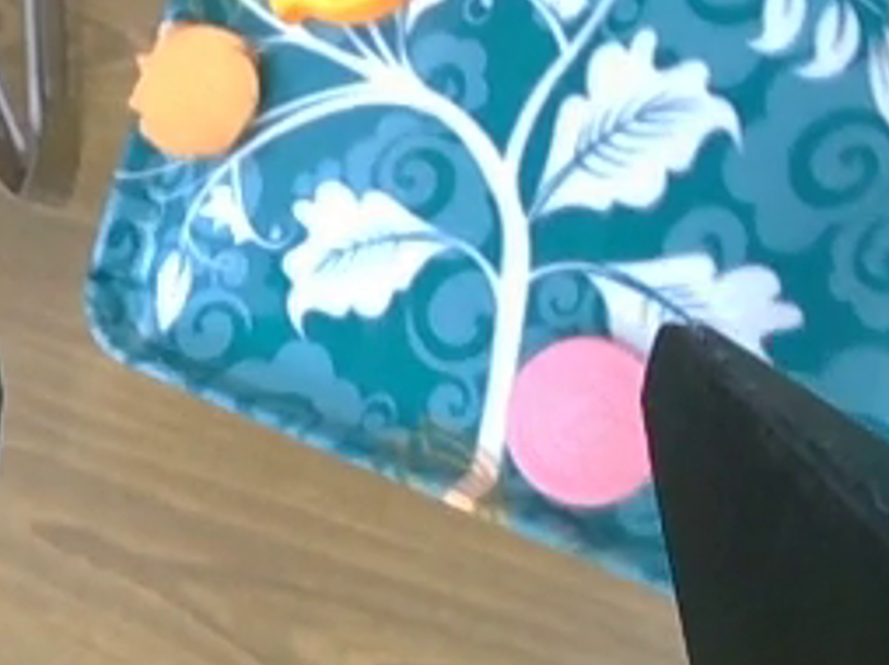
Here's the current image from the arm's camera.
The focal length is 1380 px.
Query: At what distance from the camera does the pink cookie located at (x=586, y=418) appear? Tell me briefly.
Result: Depth: 35.7 cm.
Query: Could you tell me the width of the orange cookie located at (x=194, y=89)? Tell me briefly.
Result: Approximately 4.1 cm.
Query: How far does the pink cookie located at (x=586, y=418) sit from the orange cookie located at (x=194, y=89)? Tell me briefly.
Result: Just about 15.9 cm.
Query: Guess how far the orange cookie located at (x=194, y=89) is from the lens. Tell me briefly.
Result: Around 42.1 cm.
